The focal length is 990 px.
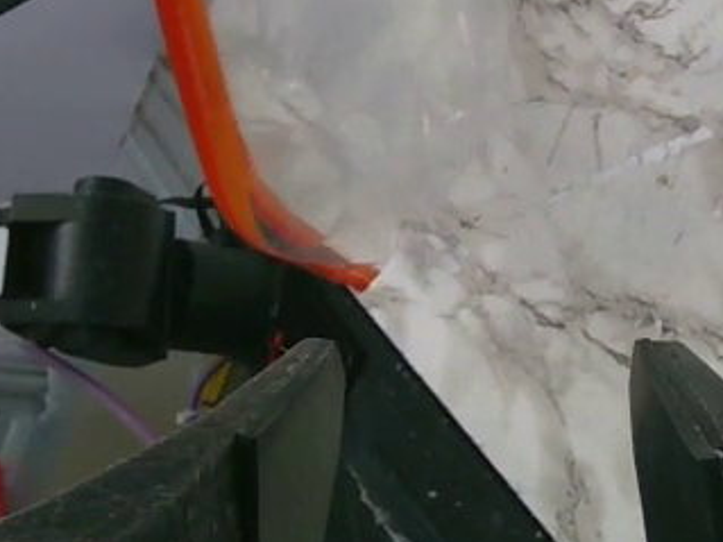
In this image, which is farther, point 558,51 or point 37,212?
point 37,212

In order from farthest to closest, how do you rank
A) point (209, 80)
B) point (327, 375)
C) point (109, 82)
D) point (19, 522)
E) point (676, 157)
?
point (109, 82) > point (676, 157) > point (209, 80) > point (327, 375) > point (19, 522)

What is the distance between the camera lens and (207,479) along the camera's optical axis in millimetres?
95

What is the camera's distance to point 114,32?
2.567ft

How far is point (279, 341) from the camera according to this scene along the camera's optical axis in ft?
1.89

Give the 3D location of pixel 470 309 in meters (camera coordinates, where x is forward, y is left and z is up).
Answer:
(0.460, -0.052, -0.018)

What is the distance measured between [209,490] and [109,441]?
69.6 centimetres

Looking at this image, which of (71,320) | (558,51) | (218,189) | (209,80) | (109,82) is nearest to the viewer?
(209,80)

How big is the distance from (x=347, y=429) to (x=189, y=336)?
0.10 m

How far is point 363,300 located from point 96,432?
1.098 ft

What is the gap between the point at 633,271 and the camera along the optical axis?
38.4cm

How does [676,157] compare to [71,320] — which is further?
[71,320]

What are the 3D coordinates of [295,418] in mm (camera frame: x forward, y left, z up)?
(120, 7, -17)

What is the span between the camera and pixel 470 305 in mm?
461

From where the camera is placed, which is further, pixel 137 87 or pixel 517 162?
pixel 137 87

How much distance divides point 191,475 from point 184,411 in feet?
1.89

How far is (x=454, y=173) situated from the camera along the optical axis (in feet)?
1.59

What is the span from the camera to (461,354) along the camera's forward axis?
46.2 centimetres

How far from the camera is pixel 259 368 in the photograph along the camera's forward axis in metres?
0.59

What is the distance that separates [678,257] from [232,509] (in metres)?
0.30

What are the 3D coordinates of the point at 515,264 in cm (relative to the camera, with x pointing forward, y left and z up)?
(44.1, -7.0, 0.3)

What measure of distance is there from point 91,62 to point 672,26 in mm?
523

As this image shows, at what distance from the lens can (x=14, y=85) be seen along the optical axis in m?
0.77
